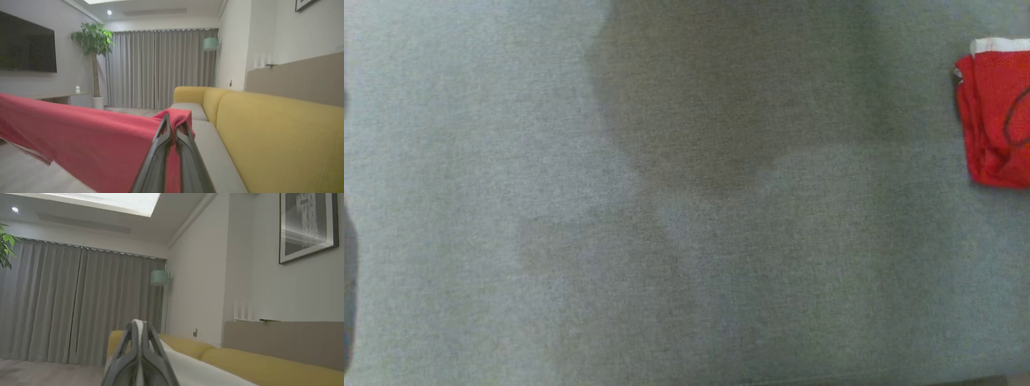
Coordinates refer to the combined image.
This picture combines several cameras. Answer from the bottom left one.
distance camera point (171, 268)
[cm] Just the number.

341.4

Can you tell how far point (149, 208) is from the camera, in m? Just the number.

2.812

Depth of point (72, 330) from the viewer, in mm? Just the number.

3006

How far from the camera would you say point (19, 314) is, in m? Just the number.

2.773

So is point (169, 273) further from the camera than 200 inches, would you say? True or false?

False.

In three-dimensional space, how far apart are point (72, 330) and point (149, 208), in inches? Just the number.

87.7

